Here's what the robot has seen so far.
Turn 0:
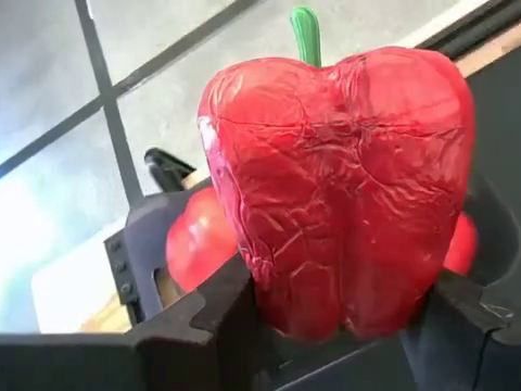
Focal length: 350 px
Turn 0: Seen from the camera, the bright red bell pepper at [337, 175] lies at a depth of seven centimetres.
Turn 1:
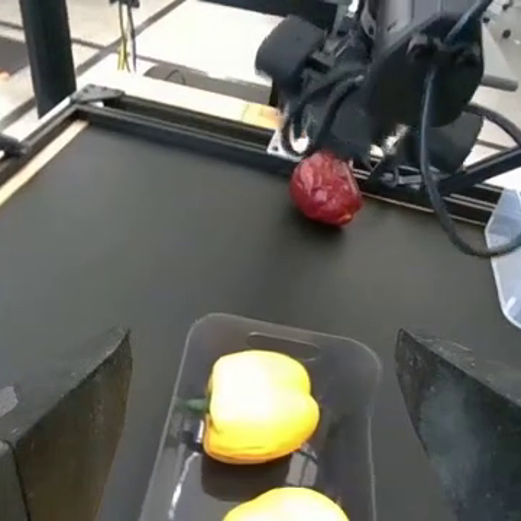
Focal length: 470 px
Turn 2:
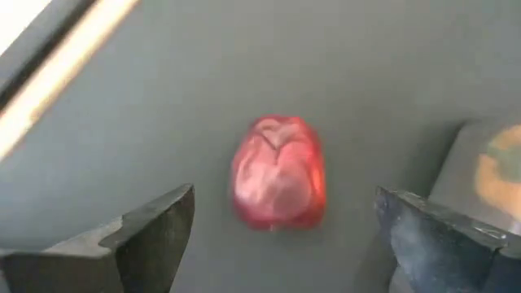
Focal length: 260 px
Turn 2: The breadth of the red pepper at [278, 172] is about five centimetres.
